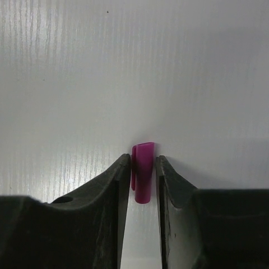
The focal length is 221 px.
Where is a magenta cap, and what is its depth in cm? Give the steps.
Pixel: (143, 173)
Endpoints: (131, 172), (151, 173)
Size in pixels = sqrt((151 - 131)^2 + (173 - 172)^2) = 20 px
True size ≈ 1.4 cm
Depth = focal length * true size / size in pixels = 221 * 1.4 / 20 = 15.5 cm
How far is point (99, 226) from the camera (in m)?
0.07
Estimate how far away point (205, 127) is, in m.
0.15
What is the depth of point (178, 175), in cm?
10.3
